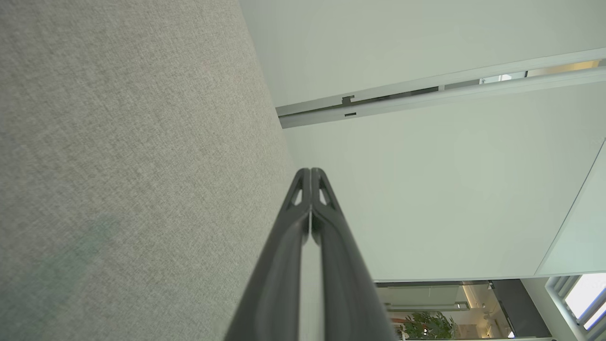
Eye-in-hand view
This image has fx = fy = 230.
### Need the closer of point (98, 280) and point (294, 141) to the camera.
point (98, 280)

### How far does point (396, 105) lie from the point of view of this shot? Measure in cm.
64.8

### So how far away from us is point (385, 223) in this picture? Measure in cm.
91.3

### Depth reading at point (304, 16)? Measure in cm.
56.9

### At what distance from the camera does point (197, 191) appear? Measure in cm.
19.0

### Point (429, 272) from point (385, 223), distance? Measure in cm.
37.0

